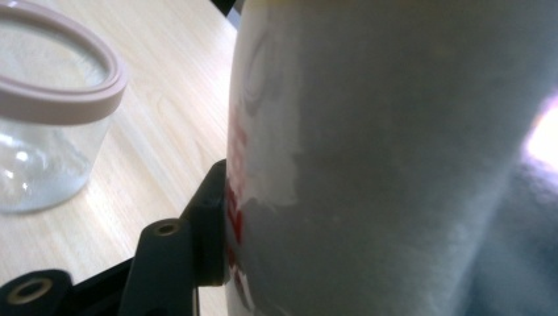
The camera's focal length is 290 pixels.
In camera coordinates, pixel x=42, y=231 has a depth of 168 mm.
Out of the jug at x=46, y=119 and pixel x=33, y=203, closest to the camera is the jug at x=46, y=119.
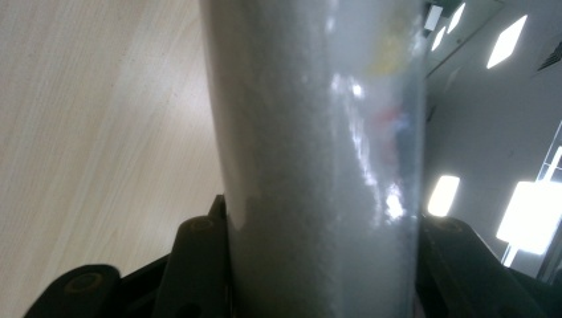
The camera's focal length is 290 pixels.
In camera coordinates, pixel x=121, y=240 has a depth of 287 mm.
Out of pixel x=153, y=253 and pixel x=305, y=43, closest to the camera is pixel x=305, y=43.
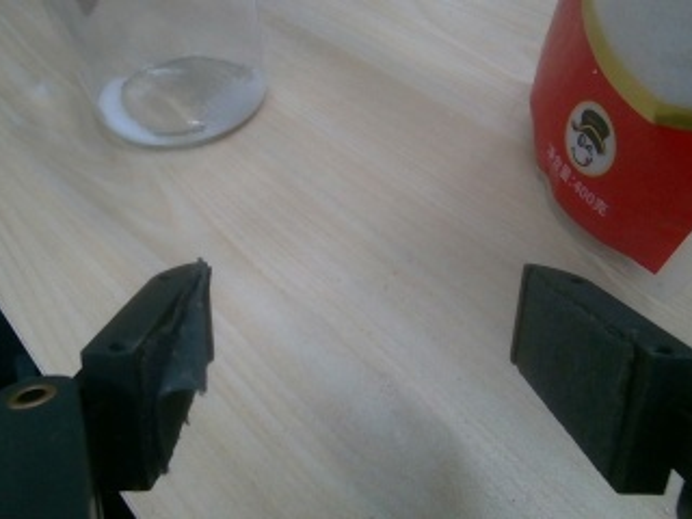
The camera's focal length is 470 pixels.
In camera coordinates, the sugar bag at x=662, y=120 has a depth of 123 mm.
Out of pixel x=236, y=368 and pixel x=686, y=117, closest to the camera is pixel x=686, y=117.
